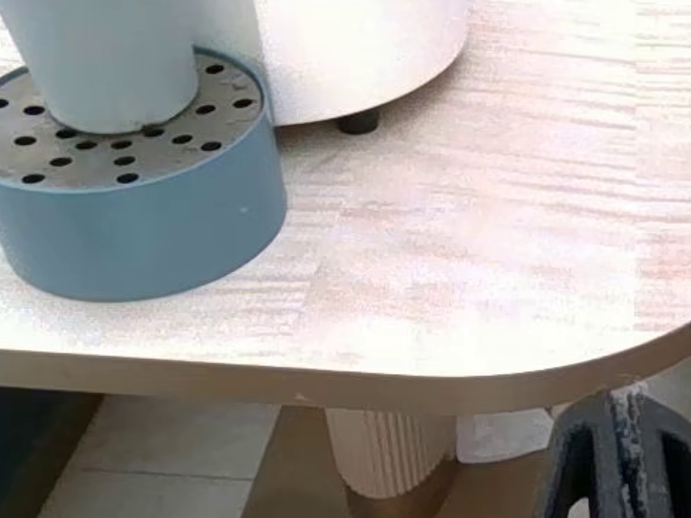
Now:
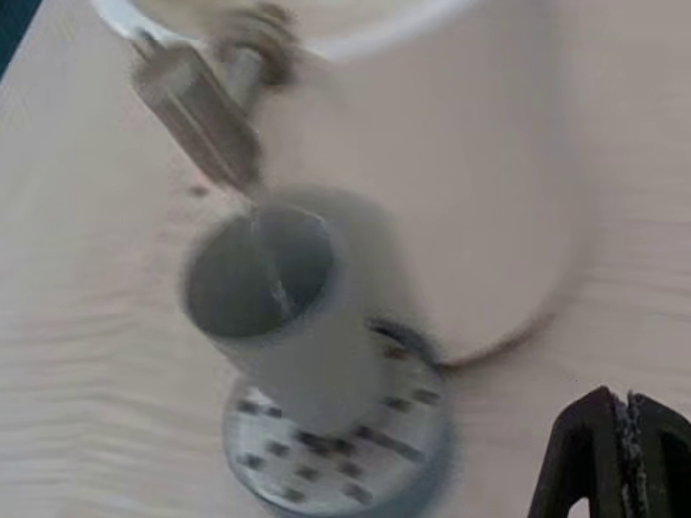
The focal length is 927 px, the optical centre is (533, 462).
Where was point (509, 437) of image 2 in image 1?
[355, 208]
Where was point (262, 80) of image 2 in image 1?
out of view
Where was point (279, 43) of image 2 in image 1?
out of view
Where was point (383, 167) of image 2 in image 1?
out of view
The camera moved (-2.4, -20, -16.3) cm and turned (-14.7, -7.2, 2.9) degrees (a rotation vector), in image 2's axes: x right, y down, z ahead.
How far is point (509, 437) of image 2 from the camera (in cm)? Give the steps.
Same point in image 1: (355, 208)
Lens distortion: small
With the camera's turn undone = (355, 208) rotated by (14.7, 7.2, -2.9) degrees = (441, -58)
Disparity in y = -58 - 437 = -495 px
Pixels from centre = -58 - 462 = -520 px
Depth = (focal length · move down - pixels from centre · move ahead) / disparity = (927 · (-20) - (-520) · (-16.3)) / (-495) = (-18540 - 8476) / (-495) = -27016 / (-495) = 54.6 cm
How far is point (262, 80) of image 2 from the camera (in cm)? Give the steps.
Same point in image 1: out of view, so can't triangulate
Depth ≈ 36.6 cm
